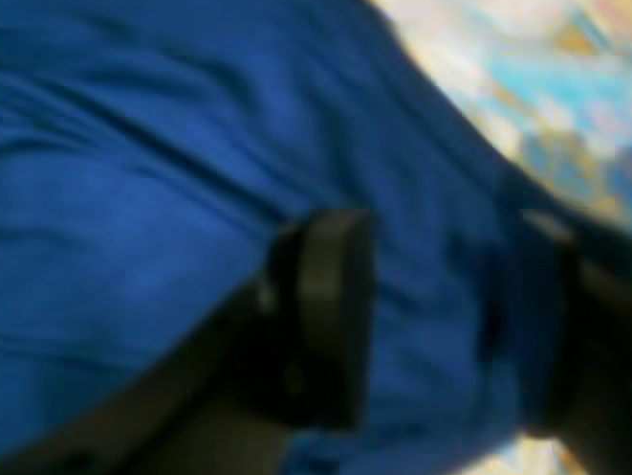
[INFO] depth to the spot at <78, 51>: 31.9 centimeters.
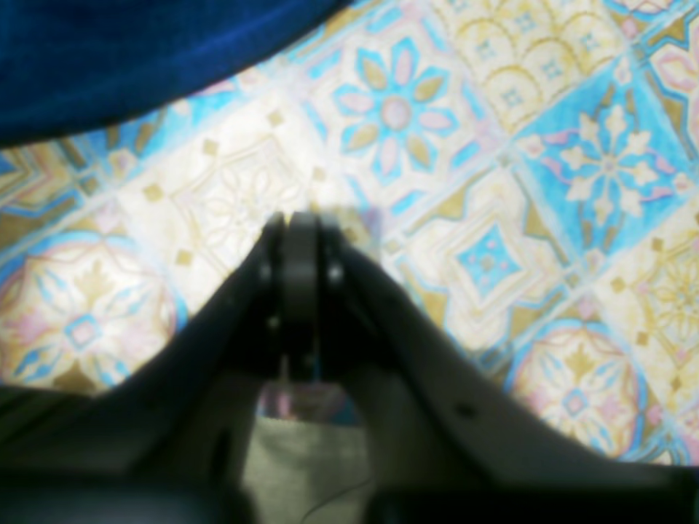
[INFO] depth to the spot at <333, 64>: 19.8 centimeters.
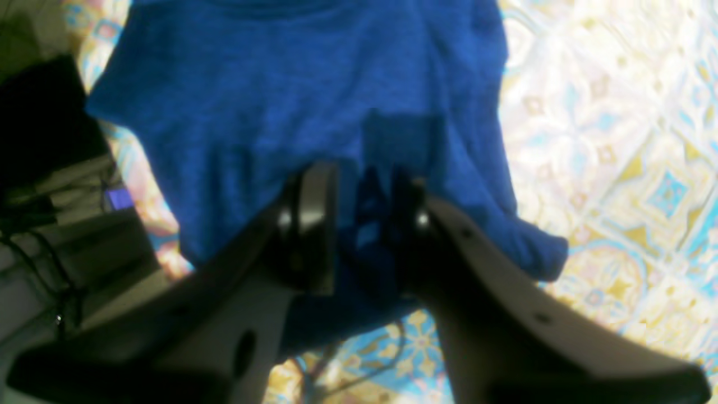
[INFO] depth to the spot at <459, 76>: 15.6 centimeters.
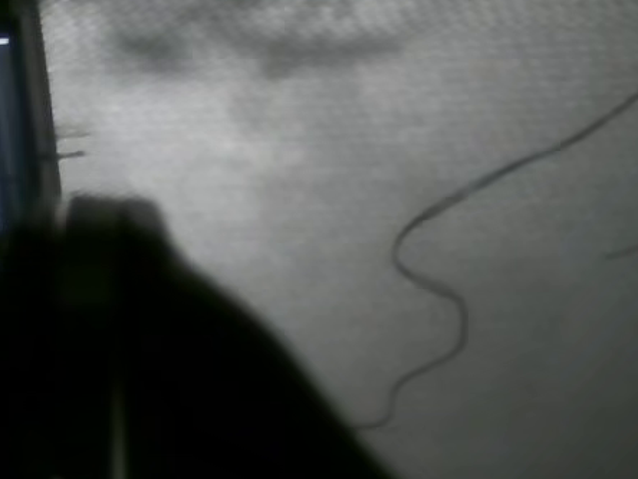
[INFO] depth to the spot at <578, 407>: 97.1 centimeters.
